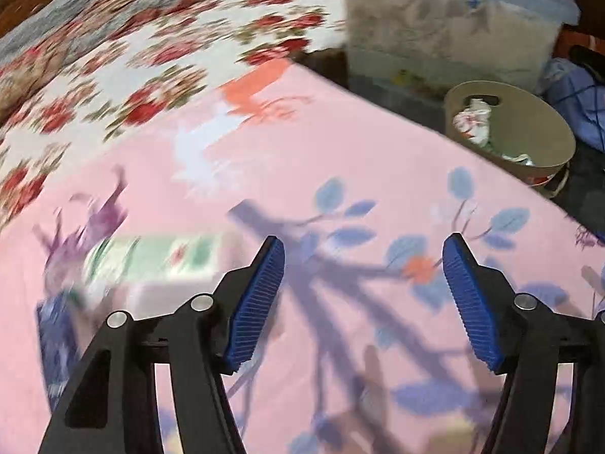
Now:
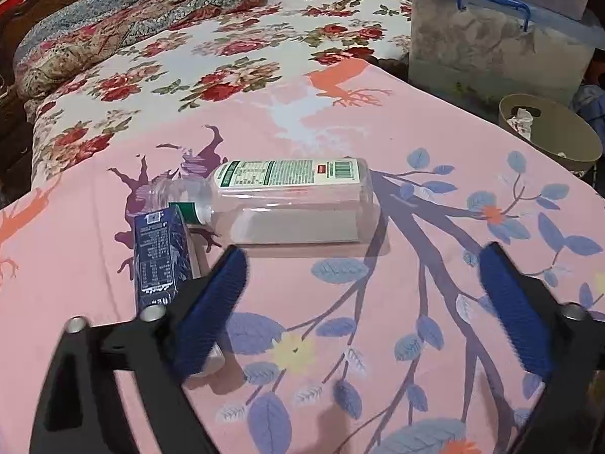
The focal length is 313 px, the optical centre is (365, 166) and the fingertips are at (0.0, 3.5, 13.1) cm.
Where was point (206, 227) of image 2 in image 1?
[97, 311]
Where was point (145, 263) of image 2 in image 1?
[44, 360]
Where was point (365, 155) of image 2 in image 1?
[264, 197]
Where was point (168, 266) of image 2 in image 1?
[61, 364]
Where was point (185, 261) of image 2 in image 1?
[75, 357]
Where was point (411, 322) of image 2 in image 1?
[305, 419]
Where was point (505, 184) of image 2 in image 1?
[441, 220]
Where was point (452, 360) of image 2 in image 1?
out of view
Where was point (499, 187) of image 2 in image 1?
[432, 226]
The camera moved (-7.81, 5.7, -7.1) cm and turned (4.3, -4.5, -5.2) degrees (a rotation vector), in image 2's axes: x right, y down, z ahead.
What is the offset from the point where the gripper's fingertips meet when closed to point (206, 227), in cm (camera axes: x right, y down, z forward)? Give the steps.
In image 1: (97, 311)
Lens distortion: too large to triangulate
Depth by eye ≈ 25.6 cm
Right of the camera ≈ -14.5 cm
Down from the camera ≈ 5.6 cm
Offset = (right, down, depth) − fingertips = (-14.5, 5.6, 25.6) − (0.0, 3.5, 13.1) = (-14.5, 2.1, 12.5) cm
Between the fingers? no
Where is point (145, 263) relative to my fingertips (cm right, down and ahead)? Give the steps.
In image 1: (44, 360)
Lens distortion: too large to triangulate
Depth by eye ≈ 17.1 cm
Right of the camera ≈ -15.4 cm
Down from the camera ≈ 6.7 cm
Offset = (right, down, depth) − fingertips = (-15.4, 6.7, 17.1) − (0.0, 3.5, 13.1) = (-15.4, 3.2, 4.0) cm
Between the fingers? no
